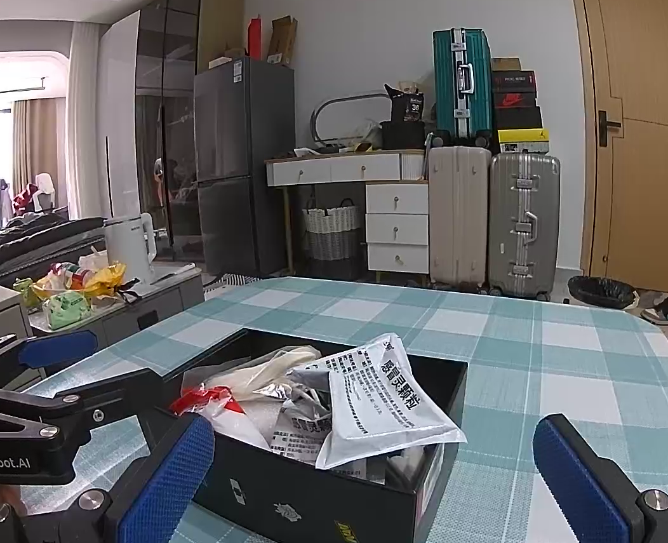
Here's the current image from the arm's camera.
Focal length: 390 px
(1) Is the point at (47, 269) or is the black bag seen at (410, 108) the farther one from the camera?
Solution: black bag seen at (410, 108)
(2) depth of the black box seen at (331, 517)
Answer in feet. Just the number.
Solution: 0.5
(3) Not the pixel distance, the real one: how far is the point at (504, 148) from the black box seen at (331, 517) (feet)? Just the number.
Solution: 6.3
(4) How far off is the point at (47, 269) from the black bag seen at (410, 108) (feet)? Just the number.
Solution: 6.4
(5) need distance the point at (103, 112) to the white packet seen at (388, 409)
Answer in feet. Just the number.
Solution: 12.9
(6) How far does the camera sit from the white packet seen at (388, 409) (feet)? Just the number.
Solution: 0.6
